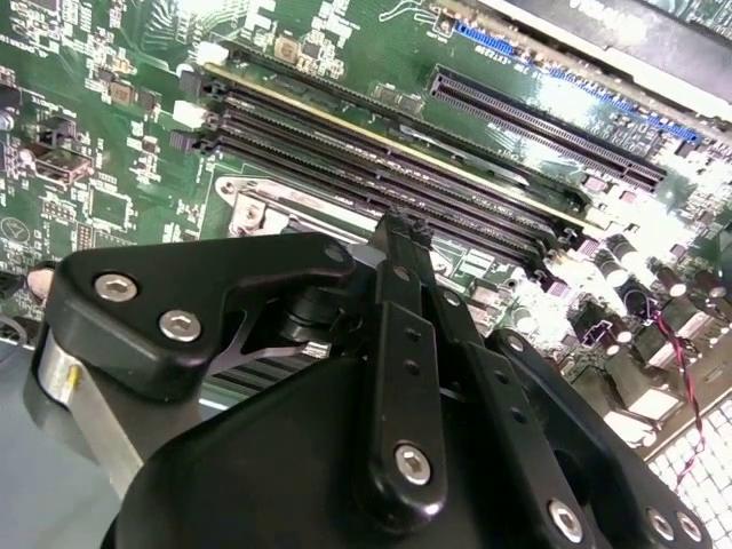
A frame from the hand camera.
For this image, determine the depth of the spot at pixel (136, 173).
7 inches
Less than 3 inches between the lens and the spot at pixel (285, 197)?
nope
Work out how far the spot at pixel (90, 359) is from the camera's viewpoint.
3 inches
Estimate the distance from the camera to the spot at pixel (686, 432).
7 inches
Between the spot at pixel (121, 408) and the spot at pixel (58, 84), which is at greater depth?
the spot at pixel (58, 84)
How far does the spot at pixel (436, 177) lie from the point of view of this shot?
7 inches
